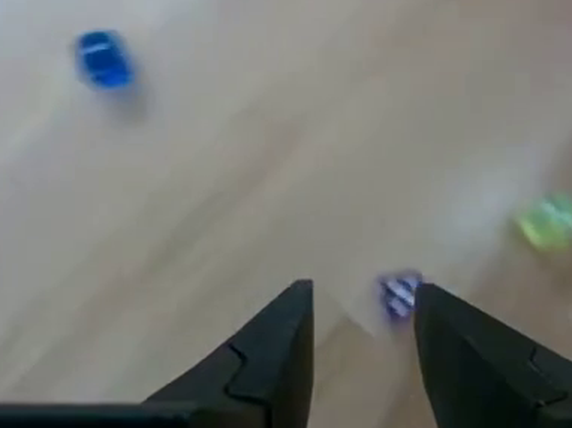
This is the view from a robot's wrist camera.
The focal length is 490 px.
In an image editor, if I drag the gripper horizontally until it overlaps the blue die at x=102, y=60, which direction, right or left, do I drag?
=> left
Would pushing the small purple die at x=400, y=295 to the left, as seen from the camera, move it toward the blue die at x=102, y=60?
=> yes
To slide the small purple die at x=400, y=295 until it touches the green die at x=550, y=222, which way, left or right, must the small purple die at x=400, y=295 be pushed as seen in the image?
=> right
